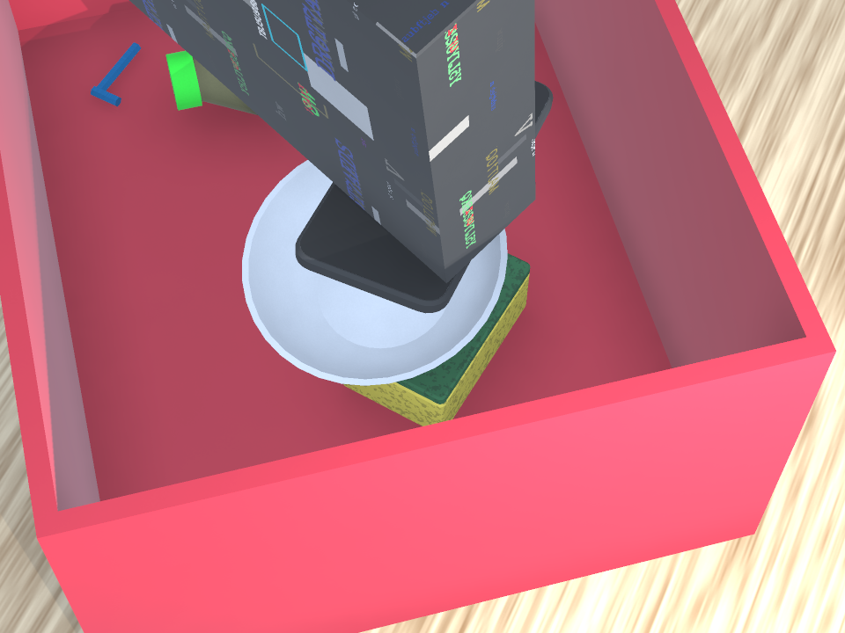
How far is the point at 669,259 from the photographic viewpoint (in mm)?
755

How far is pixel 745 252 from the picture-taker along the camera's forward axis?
650mm

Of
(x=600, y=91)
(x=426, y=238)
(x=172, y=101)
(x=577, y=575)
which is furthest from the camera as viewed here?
(x=172, y=101)

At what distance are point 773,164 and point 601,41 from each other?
13.5 cm

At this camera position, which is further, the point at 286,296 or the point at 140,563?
the point at 286,296

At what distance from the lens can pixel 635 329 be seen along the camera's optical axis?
2.630 feet

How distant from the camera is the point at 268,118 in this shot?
71.4cm

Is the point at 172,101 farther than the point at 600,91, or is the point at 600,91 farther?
the point at 172,101

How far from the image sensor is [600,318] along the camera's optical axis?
80.5 centimetres

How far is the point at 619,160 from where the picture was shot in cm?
80.1

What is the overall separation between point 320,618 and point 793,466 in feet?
0.786

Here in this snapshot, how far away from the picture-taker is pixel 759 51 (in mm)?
900

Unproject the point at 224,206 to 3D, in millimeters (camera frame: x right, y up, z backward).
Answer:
(-104, 58, -840)

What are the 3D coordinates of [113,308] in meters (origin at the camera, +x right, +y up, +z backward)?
(-0.155, 0.004, -0.807)

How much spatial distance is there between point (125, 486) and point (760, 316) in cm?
30.6

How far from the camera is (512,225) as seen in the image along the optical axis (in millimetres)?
834

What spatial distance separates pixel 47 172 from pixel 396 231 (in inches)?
9.88
